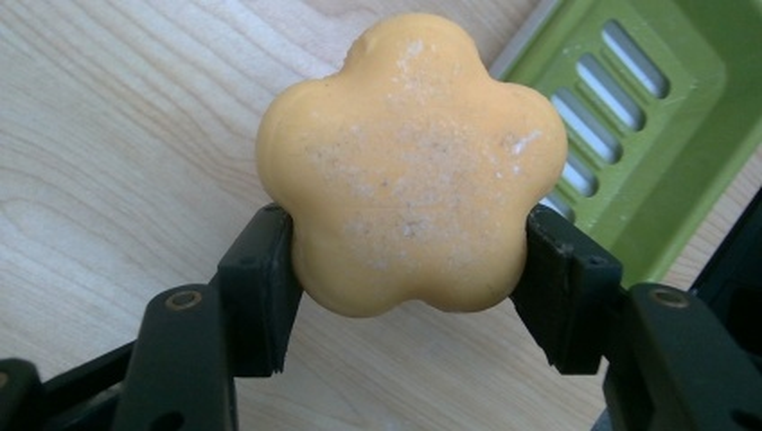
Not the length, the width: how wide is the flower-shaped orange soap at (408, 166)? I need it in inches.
2.4 inches
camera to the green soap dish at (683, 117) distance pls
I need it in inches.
6.6 inches
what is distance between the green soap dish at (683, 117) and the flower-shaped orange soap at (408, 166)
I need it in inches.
6.4 inches
